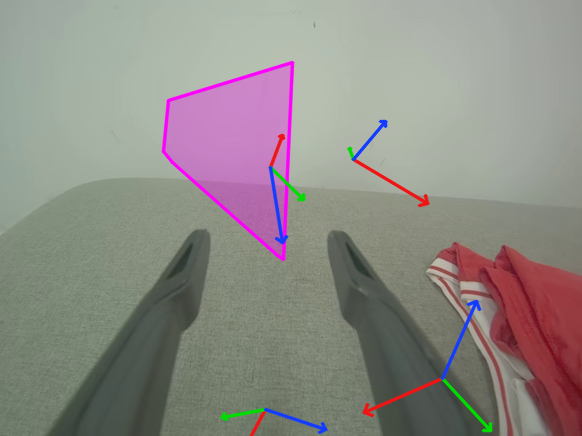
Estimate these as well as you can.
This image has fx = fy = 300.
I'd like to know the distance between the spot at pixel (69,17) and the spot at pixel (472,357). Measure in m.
Close to 0.773 metres.
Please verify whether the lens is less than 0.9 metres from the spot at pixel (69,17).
yes
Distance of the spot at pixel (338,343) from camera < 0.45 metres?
yes
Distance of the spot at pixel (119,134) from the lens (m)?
It's 0.595 metres away.
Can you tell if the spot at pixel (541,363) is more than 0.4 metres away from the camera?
no
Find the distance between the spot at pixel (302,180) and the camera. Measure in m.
About 0.676 metres from the camera.
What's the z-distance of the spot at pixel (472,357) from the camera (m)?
Around 0.228 metres.
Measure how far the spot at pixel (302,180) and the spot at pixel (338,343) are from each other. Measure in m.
Around 0.488 metres.
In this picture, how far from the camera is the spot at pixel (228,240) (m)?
Depth: 0.317 metres.
